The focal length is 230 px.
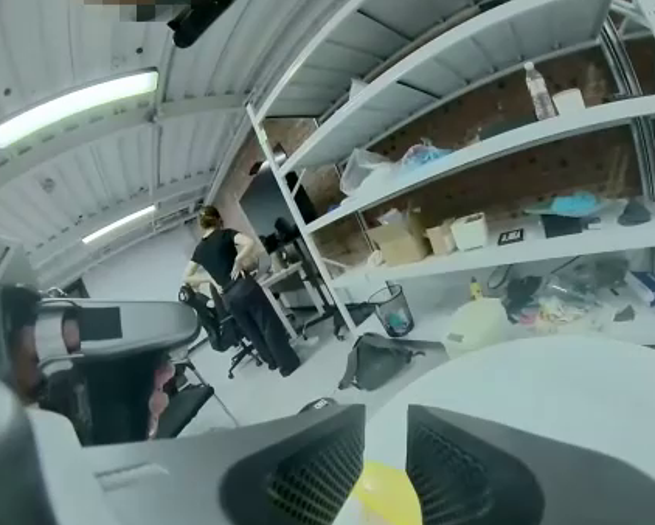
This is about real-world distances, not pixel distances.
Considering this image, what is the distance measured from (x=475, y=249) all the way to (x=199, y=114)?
2781 millimetres

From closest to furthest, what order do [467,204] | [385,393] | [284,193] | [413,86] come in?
[413,86]
[385,393]
[467,204]
[284,193]

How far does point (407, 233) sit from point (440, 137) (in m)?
0.72

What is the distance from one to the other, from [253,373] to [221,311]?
737mm

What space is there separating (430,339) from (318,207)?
5.529 feet

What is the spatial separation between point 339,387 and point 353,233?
4.397 ft

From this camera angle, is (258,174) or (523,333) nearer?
(523,333)

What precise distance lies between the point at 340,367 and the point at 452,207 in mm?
1361

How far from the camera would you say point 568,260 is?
80.4 cm

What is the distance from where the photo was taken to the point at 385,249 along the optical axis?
1213mm

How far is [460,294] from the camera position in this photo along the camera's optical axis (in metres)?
1.32

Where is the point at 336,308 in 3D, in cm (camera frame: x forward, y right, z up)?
(251.6, 8.4, -49.3)

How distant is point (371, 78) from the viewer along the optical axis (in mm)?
1358

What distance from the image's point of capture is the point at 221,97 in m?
2.26

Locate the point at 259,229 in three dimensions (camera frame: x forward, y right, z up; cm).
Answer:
(253.9, -71.7, 35.5)

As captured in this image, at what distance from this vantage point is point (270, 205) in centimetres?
217.7

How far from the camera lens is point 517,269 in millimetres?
1062

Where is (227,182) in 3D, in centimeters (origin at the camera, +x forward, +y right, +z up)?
(370.0, -160.5, 126.4)

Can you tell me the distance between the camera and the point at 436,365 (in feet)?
3.67

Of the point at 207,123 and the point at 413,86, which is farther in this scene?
the point at 207,123

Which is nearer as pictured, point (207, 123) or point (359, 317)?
point (359, 317)

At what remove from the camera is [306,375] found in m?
1.73

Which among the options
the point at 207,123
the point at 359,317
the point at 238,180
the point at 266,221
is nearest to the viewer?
the point at 359,317
